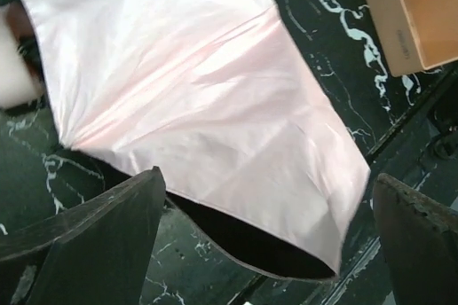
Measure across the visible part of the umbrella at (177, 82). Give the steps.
Actual span ≈ 14.2 cm
Endpoints: (61, 143), (284, 27)
Span in the image = √((284 - 61)² + (143 - 27)²) = 251 px
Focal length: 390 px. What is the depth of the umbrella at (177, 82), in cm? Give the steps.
Depth = focal length × actual span / span in the image = 390 × 14.2 / 251 = 22.1 cm
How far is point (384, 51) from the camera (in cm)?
41.8
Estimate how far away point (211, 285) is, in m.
0.306
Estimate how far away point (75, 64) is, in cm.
18.8
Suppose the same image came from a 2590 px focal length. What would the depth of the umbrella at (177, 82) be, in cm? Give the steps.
Depth = focal length × actual span / span in the image = 2590 × 14.2 / 251 = 146.5 cm
